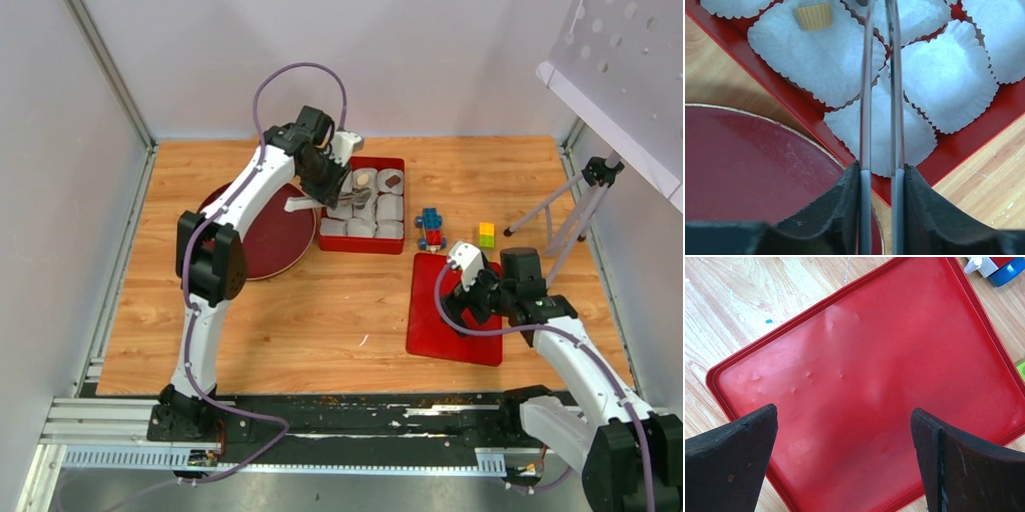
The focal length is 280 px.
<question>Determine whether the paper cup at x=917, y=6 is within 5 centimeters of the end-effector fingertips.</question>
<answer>No</answer>
